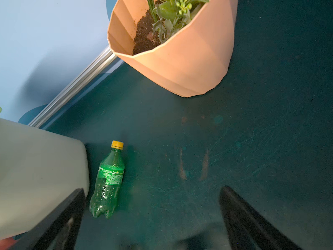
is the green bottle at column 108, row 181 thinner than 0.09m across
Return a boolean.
True
